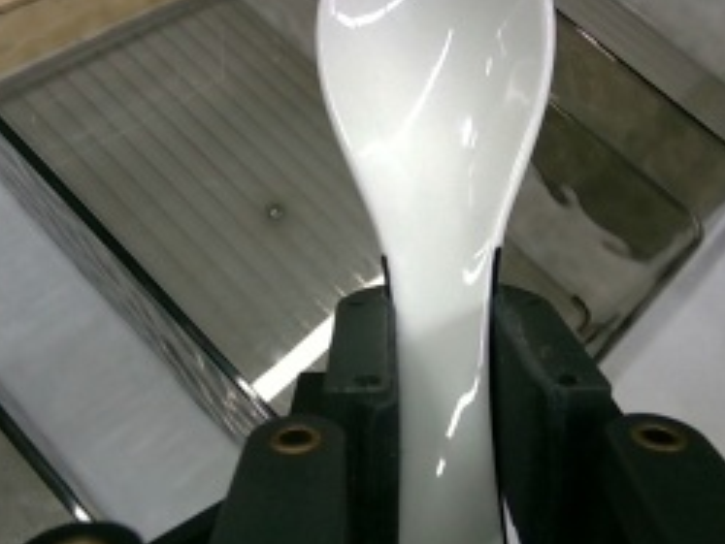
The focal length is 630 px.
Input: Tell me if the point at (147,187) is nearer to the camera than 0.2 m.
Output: No
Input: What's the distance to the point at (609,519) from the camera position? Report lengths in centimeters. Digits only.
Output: 6.7
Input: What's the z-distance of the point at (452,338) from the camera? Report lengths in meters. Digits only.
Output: 0.088
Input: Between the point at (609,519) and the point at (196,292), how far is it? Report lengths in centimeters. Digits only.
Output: 20.6
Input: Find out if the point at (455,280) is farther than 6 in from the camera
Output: No
